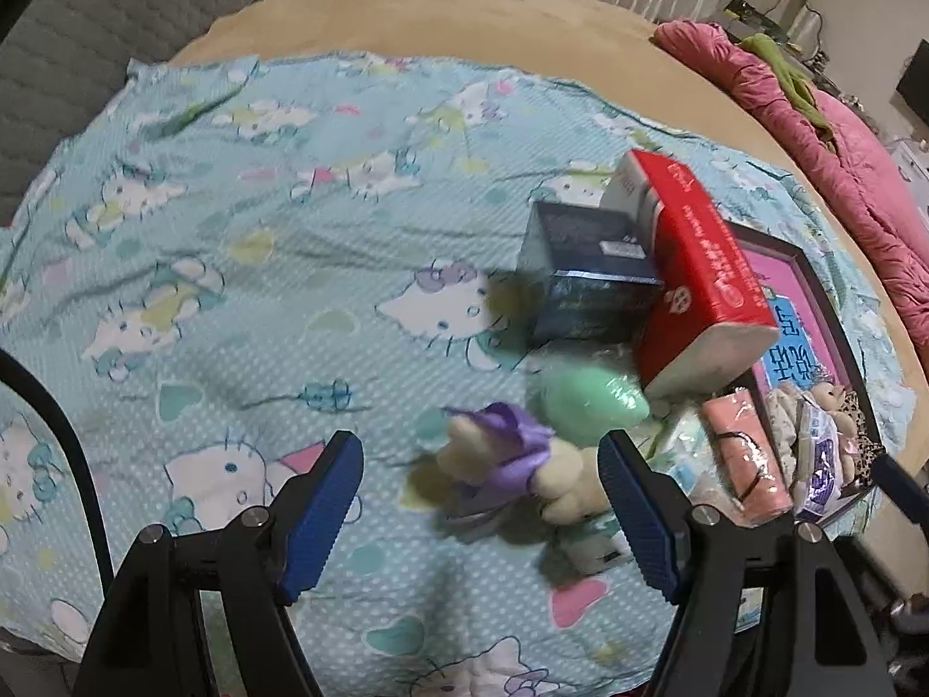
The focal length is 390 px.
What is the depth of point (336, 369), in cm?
21.2
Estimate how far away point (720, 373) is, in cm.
23.3
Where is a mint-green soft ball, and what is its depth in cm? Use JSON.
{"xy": [584, 403], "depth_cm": 20.6}
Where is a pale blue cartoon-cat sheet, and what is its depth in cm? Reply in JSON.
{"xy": [261, 256], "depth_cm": 24.4}
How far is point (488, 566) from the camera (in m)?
0.176
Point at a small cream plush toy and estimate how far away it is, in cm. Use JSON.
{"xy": [499, 452], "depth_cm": 16.1}
